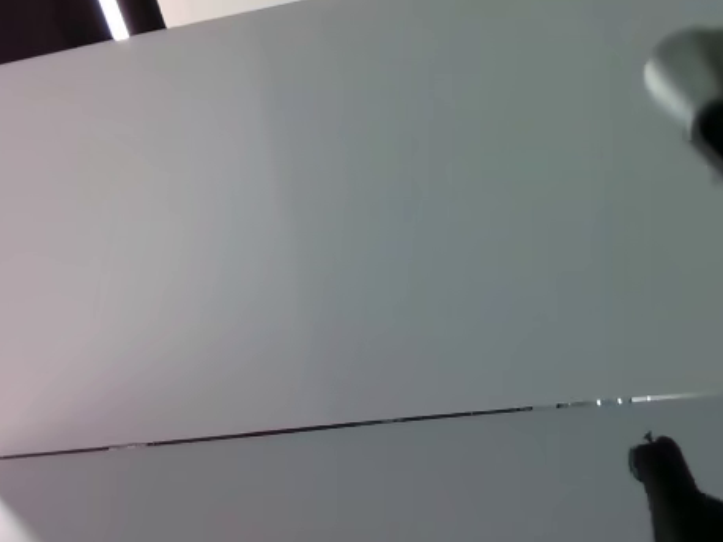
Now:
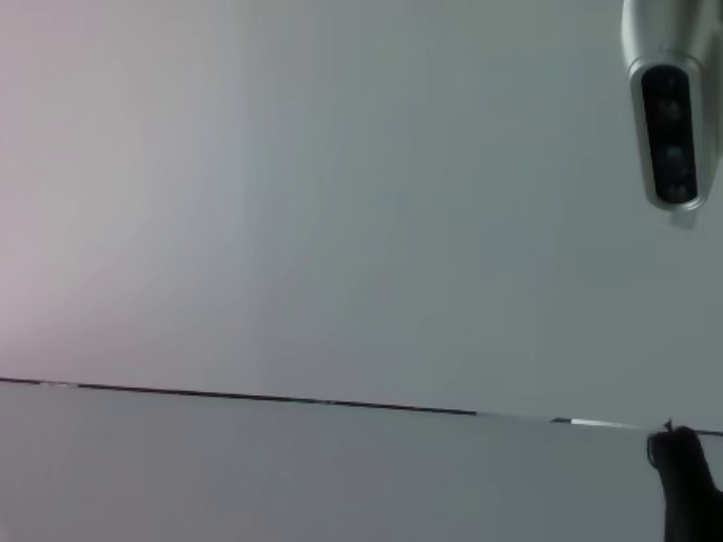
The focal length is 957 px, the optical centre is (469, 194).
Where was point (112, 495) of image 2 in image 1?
out of view
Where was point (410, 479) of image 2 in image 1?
[493, 482]
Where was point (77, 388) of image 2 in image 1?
[147, 447]
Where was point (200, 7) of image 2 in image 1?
[206, 48]
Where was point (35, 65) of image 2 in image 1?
[52, 134]
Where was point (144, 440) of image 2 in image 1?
[220, 487]
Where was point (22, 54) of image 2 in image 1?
[38, 126]
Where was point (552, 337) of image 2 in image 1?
[609, 318]
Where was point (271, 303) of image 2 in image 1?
[323, 330]
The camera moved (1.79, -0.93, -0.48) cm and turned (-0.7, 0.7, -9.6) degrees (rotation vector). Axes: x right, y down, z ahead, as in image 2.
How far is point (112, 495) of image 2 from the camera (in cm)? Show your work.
Same point in image 1: out of view, so can't triangulate
Depth by eye ≈ 70.6 cm
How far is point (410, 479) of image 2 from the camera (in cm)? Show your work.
Same point in image 1: (493, 482)
Lens distortion: small
Corrected for the turn = (493, 482) rotated by (0.7, -0.7, 9.6) degrees = (434, 468)
Shift in x = 434 - 410 = 24 px
Pixels from centre = 434 - 469 = -35 px
Depth = (focal length × move right - pixels from centre × move ahead) / shift = (957 × 1.79 - (-35) × (-0.48)) / 24 = (1713.03 - 16.8) / 24 = 1696.23 / 24 = 70.7 cm
